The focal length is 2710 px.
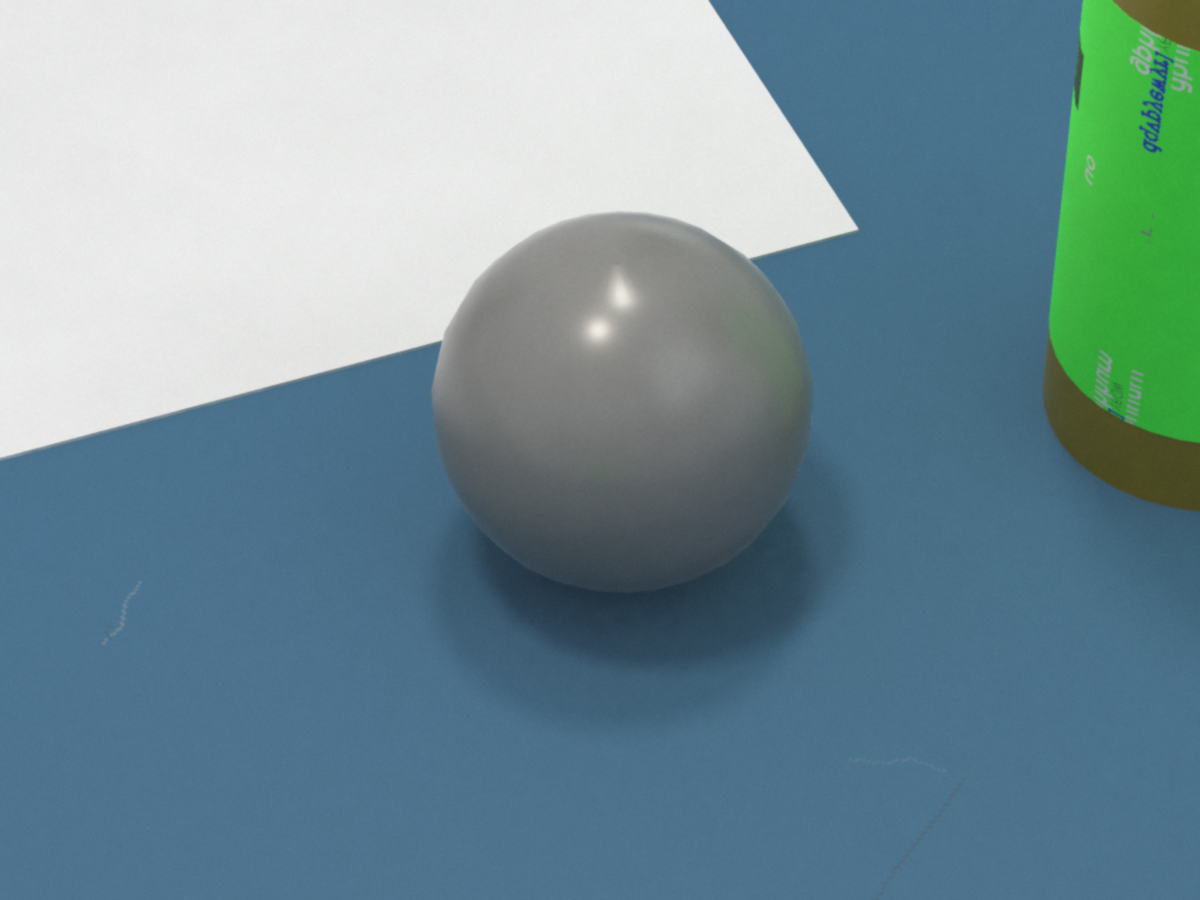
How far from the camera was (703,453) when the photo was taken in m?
0.380

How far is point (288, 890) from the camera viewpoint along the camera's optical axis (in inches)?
14.92

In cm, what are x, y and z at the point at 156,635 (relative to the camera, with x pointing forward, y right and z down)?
(41.3, -6.8, 2.8)

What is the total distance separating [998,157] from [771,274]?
5.1 cm

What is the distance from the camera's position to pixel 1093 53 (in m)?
0.384

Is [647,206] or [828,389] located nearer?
[828,389]

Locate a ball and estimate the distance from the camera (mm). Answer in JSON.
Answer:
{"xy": [622, 402], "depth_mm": 376}

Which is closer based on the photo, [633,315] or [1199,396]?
[633,315]

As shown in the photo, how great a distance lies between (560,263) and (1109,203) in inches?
3.17

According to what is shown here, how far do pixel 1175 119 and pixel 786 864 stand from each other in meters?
0.117

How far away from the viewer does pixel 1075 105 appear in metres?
0.397

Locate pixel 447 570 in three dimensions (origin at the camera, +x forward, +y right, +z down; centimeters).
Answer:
(42.1, -2.4, 1.9)

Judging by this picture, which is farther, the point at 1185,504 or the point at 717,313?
the point at 1185,504

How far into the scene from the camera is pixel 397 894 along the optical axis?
37.8 cm

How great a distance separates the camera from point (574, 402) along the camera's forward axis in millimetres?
377

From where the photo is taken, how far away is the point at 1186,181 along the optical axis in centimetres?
38.0

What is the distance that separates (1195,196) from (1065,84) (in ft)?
0.405

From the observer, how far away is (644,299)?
1.246 ft
